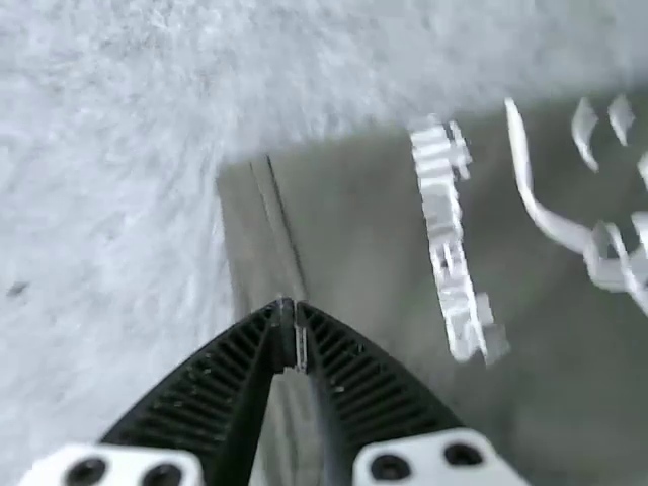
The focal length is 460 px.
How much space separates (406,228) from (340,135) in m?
0.04

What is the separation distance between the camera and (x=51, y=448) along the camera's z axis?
198 mm

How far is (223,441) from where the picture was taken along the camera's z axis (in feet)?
0.26

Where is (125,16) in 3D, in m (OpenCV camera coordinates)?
(-0.069, -0.082, 0.171)

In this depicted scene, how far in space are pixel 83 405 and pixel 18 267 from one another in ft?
0.21

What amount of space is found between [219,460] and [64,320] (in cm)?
14.3

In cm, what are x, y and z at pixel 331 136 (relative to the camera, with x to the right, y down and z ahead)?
(0.7, -3.8, 17.3)

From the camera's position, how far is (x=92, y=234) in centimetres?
18.3

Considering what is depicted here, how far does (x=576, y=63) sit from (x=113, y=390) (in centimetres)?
22.0

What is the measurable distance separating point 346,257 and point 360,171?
3.2 cm

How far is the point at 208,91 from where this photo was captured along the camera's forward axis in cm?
17.3

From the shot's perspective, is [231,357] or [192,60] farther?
[192,60]

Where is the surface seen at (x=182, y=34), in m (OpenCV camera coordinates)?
(-0.048, -0.075, 0.171)

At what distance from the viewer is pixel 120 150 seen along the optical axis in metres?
0.18

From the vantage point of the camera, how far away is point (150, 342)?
189 mm

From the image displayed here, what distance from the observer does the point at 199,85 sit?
173mm

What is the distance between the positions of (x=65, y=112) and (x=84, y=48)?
0.03 metres

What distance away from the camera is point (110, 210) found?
0.596 feet

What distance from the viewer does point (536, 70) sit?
0.17m

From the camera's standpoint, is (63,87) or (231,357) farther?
(63,87)
